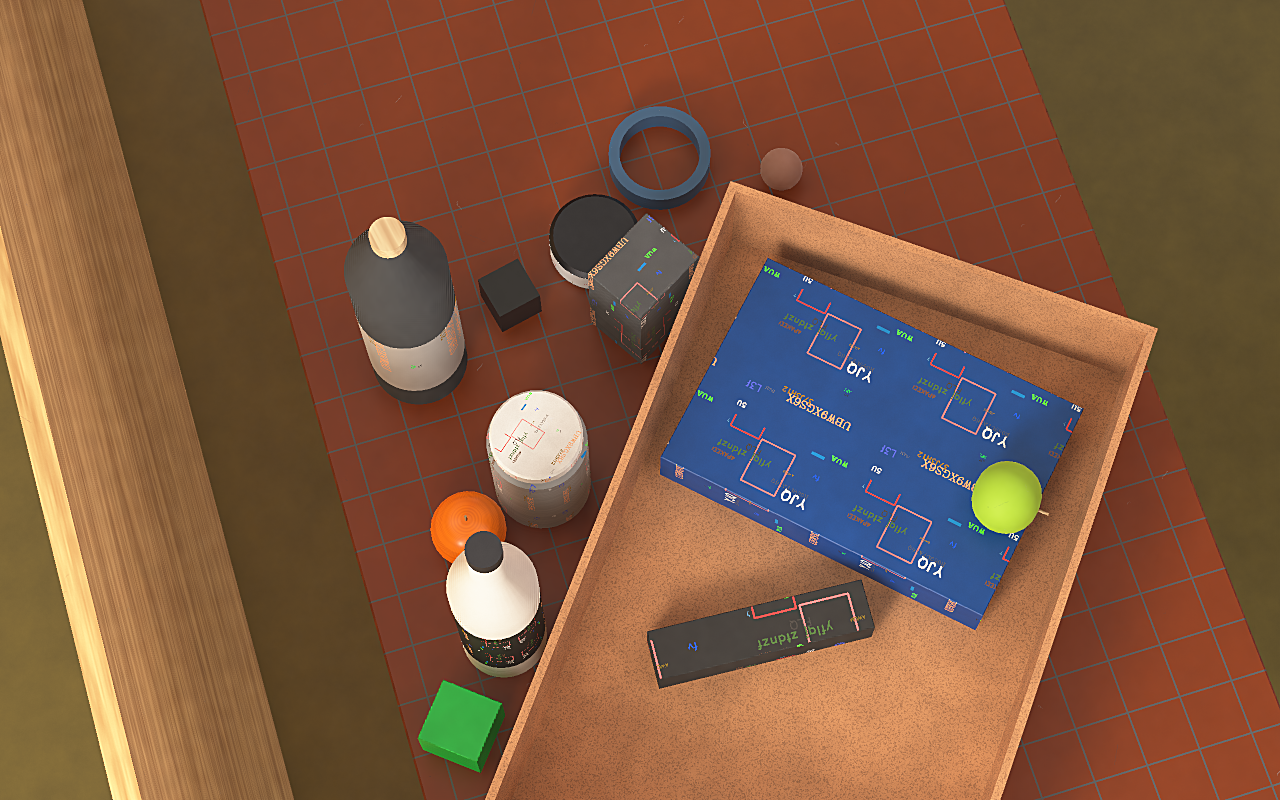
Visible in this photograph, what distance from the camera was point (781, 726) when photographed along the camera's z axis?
2.256m

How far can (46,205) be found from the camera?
7.727 ft

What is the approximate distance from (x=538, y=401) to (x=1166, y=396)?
51.55 inches

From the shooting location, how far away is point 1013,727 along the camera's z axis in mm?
2152

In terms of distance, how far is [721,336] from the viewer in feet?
7.778

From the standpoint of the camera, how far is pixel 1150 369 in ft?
10.743

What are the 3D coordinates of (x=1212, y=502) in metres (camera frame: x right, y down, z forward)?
(0.721, 0.129, 3.219)

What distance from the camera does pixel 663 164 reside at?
242.8 centimetres

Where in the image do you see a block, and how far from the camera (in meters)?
(510, 295), 2.343 meters

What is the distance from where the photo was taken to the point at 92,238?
8.779ft

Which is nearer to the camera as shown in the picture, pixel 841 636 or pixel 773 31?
pixel 841 636

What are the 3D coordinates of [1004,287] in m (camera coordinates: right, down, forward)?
(0.324, -0.100, 2.268)

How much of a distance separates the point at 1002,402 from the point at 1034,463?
0.063 metres

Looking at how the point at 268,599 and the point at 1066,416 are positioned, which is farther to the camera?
the point at 268,599

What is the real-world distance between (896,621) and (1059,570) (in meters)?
0.152

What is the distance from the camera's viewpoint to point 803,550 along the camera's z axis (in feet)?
7.567

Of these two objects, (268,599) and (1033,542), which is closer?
(1033,542)

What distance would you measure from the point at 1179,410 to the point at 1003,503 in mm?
1125
